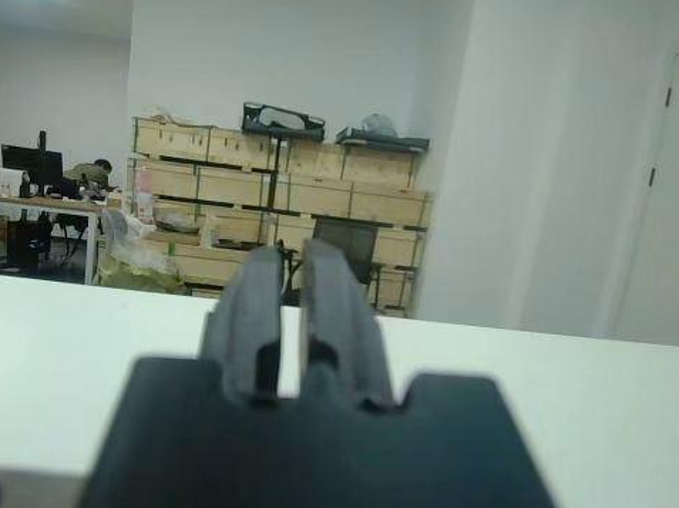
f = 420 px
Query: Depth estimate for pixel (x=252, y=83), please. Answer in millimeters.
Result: 3044 mm
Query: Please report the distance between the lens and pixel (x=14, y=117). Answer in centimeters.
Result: 369.4 cm
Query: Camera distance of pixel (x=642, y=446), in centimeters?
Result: 37.2 cm
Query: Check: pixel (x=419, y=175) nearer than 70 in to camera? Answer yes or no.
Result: no
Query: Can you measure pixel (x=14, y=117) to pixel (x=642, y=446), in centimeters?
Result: 489.3 cm
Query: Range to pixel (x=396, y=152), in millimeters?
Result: 2938 mm
